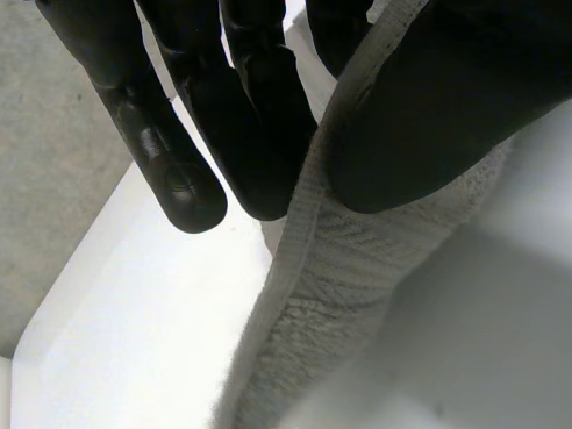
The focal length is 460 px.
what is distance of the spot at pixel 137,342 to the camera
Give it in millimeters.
It's 388 mm away.
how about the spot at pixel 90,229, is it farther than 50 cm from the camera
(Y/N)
Y
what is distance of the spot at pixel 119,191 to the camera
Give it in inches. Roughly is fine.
Around 25 in.
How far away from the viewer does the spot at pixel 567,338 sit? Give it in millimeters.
Its depth is about 149 mm.
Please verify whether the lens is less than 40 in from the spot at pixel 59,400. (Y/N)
Y
